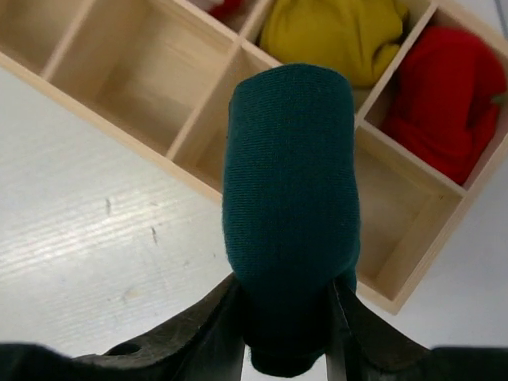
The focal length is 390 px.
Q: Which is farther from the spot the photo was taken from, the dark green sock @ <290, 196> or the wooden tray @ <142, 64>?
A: the wooden tray
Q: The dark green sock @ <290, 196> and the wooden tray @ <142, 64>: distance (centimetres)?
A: Roughly 19.0 cm.
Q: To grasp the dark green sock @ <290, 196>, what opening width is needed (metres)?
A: About 0.044 m.
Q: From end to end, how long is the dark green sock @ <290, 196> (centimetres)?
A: 10.1 cm end to end.
